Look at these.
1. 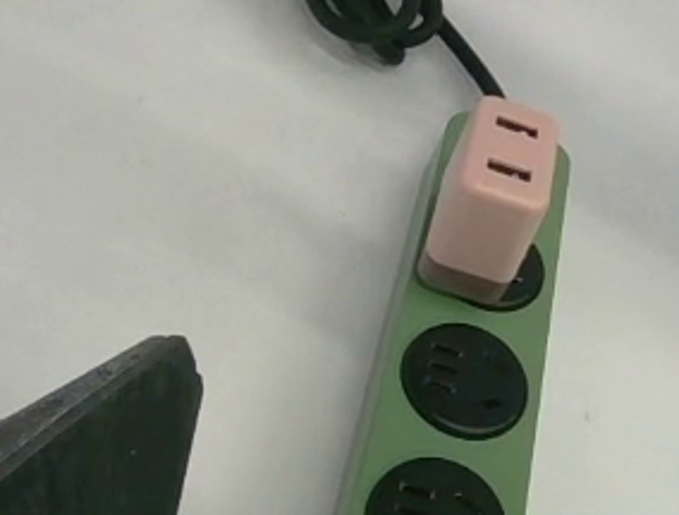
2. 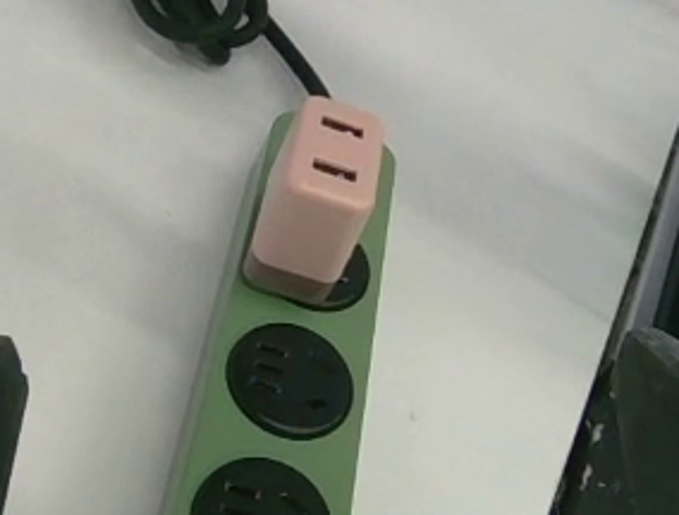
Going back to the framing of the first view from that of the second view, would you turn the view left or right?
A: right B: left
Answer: B: left
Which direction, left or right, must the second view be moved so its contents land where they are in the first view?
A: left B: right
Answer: B: right
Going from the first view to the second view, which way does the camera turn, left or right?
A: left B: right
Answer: B: right
